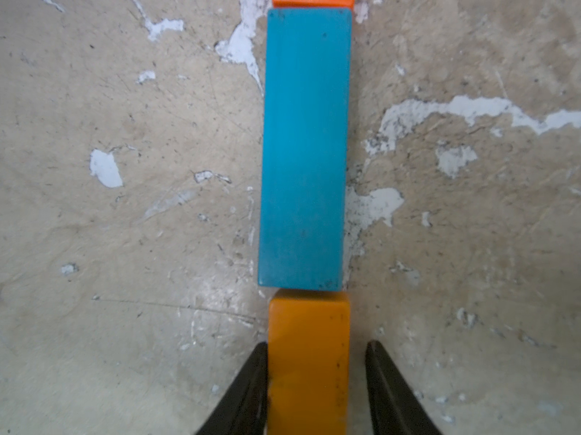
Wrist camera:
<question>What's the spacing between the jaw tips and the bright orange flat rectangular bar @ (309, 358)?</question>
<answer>0.5 in</answer>
